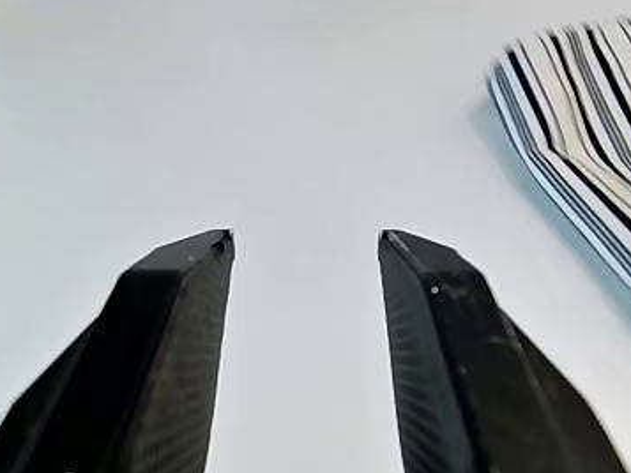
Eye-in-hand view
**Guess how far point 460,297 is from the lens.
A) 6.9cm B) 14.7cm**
A

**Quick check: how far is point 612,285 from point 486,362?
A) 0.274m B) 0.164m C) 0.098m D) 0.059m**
B

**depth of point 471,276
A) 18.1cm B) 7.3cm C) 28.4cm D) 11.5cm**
B

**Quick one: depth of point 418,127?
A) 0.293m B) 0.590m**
A

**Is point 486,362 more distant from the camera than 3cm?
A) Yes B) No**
A

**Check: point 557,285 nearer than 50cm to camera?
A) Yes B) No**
A

